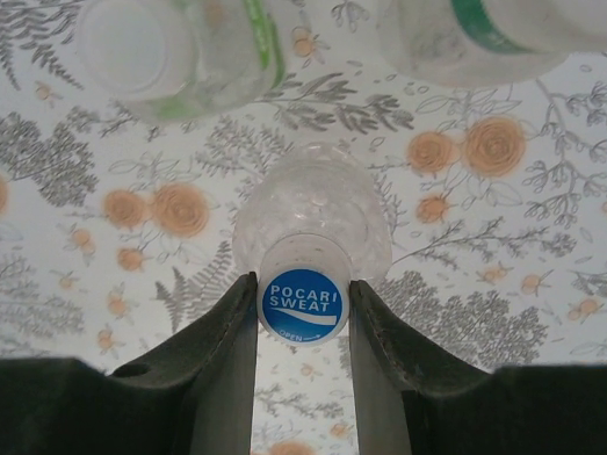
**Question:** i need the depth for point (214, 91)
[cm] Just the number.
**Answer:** 18.3

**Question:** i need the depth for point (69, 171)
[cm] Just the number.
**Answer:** 32.0

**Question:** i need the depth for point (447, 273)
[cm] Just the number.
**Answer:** 32.6

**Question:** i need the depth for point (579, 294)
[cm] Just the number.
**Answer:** 32.4

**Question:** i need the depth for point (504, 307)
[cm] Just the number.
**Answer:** 33.2

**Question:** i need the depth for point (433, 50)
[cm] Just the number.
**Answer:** 27.5

